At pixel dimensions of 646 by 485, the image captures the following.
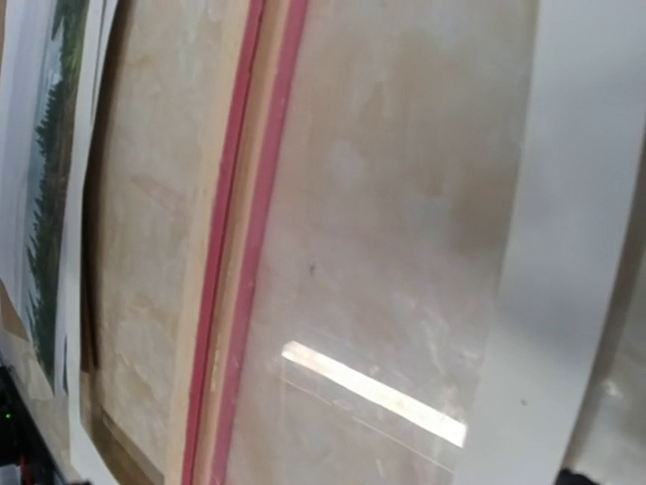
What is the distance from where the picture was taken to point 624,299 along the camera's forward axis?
0.346 feet

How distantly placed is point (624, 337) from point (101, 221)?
28.5 centimetres

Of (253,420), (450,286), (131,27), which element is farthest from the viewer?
(131,27)

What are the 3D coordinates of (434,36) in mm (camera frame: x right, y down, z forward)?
(33, -58, 136)

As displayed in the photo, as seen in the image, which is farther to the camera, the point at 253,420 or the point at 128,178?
the point at 128,178

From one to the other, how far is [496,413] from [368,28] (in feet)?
0.389

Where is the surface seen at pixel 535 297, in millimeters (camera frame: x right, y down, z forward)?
(53, 13, 121)

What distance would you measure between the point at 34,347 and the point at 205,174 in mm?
333

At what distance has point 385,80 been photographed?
0.150 metres

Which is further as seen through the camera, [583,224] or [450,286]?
[450,286]

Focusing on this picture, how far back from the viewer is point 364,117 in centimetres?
15.6

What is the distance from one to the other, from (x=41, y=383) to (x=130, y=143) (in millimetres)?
290

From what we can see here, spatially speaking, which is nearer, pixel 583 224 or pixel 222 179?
pixel 583 224

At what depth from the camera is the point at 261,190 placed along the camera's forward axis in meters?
0.189

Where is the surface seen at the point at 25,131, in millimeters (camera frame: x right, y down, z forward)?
(-259, -99, 414)

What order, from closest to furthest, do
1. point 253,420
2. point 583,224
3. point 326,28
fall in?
point 583,224, point 326,28, point 253,420

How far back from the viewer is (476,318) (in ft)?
0.435

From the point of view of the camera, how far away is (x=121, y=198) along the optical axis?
0.918ft

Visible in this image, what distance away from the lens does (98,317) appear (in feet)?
1.035

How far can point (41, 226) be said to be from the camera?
38.1 cm

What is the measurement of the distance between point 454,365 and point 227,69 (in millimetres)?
124

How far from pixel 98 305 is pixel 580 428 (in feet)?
0.943

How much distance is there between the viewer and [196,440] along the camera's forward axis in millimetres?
212
